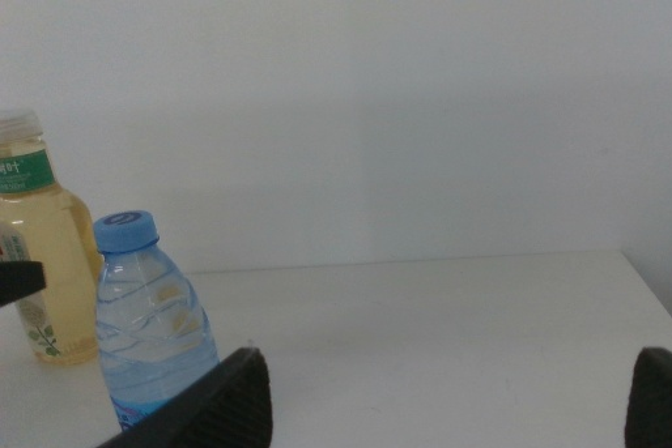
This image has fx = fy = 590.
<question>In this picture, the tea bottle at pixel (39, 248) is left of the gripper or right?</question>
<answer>Left, I think.</answer>
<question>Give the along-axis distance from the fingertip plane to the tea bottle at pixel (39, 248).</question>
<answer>Still 32.2 centimeters.</answer>
